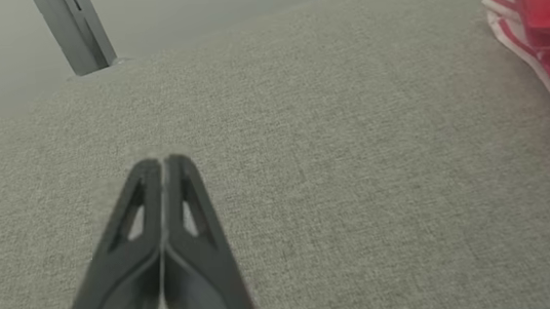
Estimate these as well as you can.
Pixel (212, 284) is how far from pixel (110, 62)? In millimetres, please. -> 721
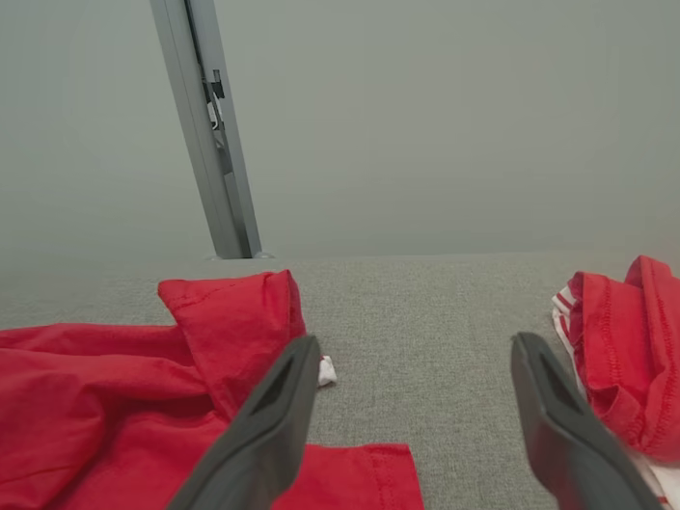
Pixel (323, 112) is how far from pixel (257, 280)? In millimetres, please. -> 470
